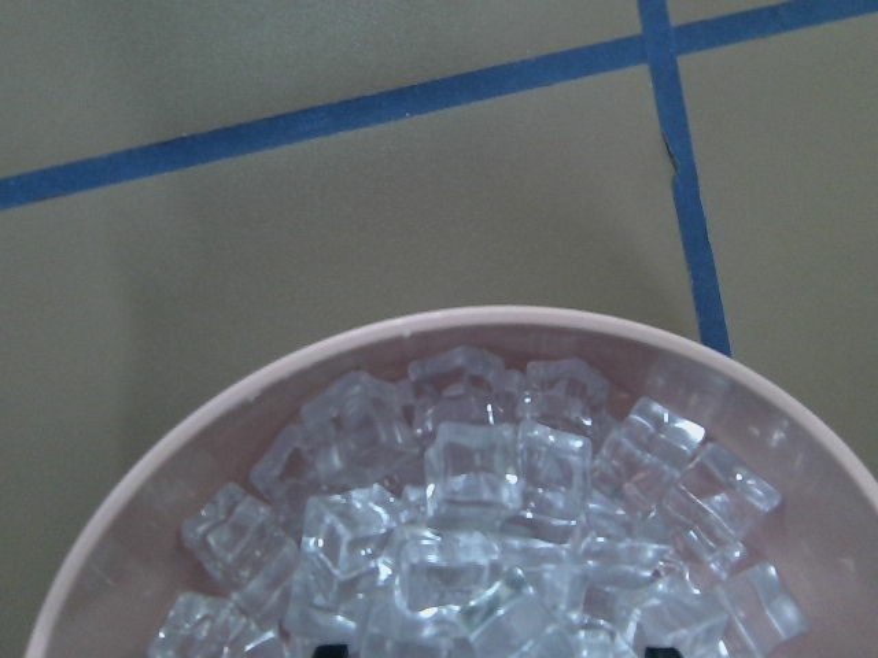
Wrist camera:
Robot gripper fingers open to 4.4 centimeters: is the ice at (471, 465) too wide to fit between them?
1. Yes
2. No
2. No

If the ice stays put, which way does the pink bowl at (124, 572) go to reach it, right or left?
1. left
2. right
2. right

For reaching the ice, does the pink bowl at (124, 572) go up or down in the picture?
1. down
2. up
2. up

